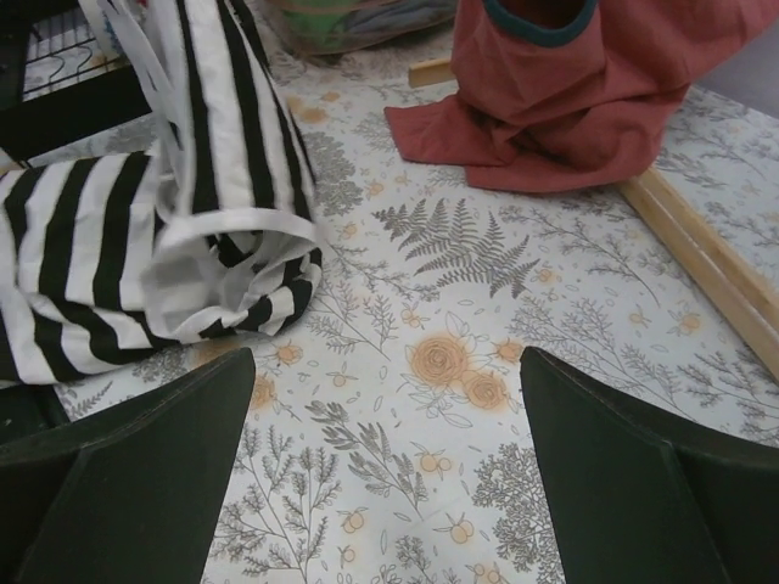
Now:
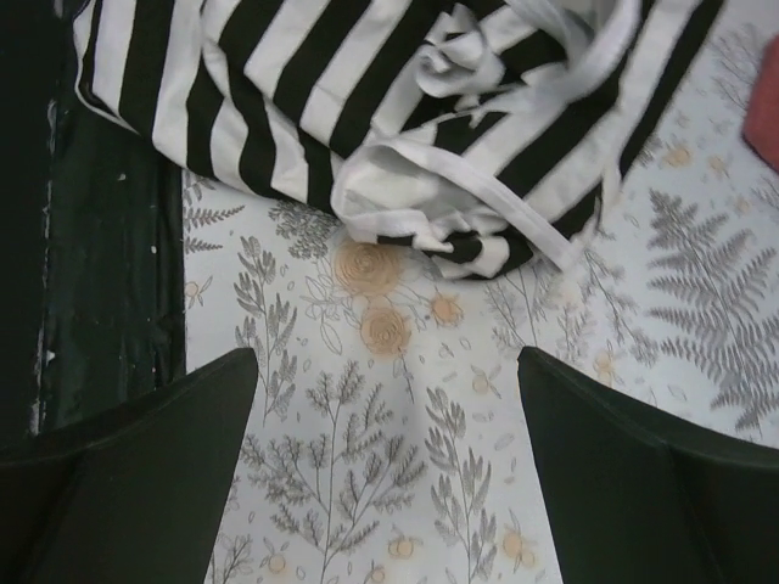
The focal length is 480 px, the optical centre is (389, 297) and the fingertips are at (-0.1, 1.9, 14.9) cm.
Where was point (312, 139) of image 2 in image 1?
[135, 312]
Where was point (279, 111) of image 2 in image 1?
[104, 309]
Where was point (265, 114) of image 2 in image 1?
[95, 314]
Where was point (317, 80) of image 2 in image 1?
[120, 278]
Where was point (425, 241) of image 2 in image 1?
[228, 318]
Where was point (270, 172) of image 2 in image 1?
[116, 341]
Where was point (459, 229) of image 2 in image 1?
[254, 301]
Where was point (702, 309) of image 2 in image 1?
[446, 251]
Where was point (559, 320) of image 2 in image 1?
[365, 311]
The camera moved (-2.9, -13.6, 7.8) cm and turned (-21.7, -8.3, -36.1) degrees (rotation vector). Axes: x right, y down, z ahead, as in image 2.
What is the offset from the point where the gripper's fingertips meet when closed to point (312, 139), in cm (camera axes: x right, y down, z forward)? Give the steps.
Match in image 1: (135, 312)
Lens distortion: small
Without the rotation = (135, 312) rotated by (21.7, 8.3, 36.1) degrees = (290, -6)
Disparity in y = -6 − 139 = -145 px
Pixels from centre = -6 − 297 = -303 px
Depth = (focal length × move down − pixels from centre × move ahead) / disparity = (480 × (-13.6) − (-303) × 7.8) / (-145) = (-6528 − (-2363.4)) / (-145) = -4164.6 / (-145) = 28.7 cm
Right of the camera = (x − centre x) × depth / focal length = (312 − 389) × 28.7 / 480 = -4.6 cm
Down from the camera = (y − centre y) × depth / focal length = (139 − 297) × 28.7 / 480 = -9.4 cm
Offset = (right, down, depth) − fingertips = (-4.6, -9.4, 28.7) − (-0.1, 1.9, 14.9) = (-4.5, -11.3, 13.8) cm
Between the fingers? no
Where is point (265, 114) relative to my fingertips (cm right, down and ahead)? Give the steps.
Match in image 1: (95, 314)
Lens distortion: small
Without the rotation = (95, 314) rotated by (21.7, 8.3, 36.1) degrees = (255, -28)
Disparity in y = -28 − 114 = -142 px
Pixels from centre = -28 − 297 = -325 px
Depth = (focal length × move down − pixels from centre × move ahead) / disparity = (480 × (-13.6) − (-325) × 7.8) / (-142) = (-6528 − (-2535)) / (-142) = -3993 / (-142) = 28.1 cm
Right of the camera = (x − centre x) × depth / focal length = (265 − 389) × 28.1 / 480 = -7.3 cm
Down from the camera = (y − centre y) × depth / focal length = (114 − 297) × 28.1 / 480 = -10.7 cm
Offset = (right, down, depth) − fingertips = (-7.3, -10.7, 28.1) − (-0.1, 1.9, 14.9) = (-7.2, -12.6, 13.2) cm
Between the fingers? no
